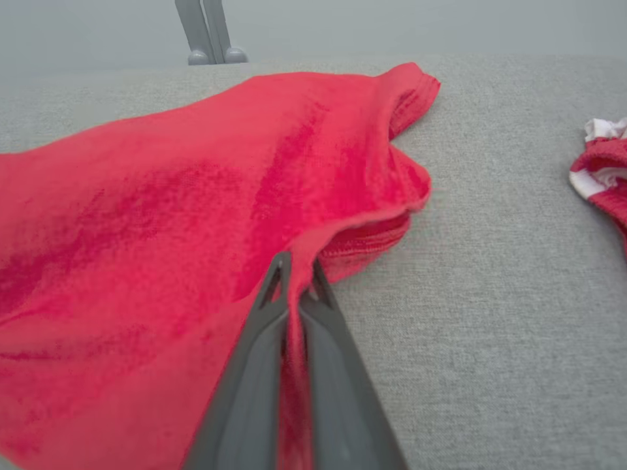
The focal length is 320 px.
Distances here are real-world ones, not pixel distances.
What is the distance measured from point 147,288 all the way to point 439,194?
17.4cm

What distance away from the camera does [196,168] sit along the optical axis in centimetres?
16.3

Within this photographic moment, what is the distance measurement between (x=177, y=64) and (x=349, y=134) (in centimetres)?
52.0

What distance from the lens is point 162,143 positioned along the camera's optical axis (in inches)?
6.51

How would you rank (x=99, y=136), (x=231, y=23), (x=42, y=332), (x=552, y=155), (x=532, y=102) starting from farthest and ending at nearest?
(x=231, y=23) → (x=532, y=102) → (x=552, y=155) → (x=99, y=136) → (x=42, y=332)

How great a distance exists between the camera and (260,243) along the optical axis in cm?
16.4

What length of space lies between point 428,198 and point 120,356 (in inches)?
7.11

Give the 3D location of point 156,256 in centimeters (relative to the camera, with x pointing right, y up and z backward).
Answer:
(-8.0, -1.1, -15.9)

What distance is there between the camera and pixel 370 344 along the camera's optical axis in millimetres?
156

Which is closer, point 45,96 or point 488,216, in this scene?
point 488,216

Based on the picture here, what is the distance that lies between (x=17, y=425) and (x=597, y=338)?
269mm

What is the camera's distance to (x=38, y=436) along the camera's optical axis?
0.410 ft

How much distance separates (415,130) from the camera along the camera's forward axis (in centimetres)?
23.7

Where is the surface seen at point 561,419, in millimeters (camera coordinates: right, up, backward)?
(105, -79, -143)

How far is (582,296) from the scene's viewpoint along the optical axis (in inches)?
6.77

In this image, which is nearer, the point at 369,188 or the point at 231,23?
the point at 369,188

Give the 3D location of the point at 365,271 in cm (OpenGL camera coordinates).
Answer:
(2.7, -2.0, -17.5)

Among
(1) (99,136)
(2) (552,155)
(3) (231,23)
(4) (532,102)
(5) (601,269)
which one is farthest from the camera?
(3) (231,23)

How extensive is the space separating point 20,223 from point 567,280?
27.1 cm

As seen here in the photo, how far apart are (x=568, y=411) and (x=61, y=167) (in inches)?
10.14

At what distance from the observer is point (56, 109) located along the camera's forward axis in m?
0.26

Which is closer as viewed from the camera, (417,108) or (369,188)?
(369,188)

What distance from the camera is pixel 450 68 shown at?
293mm
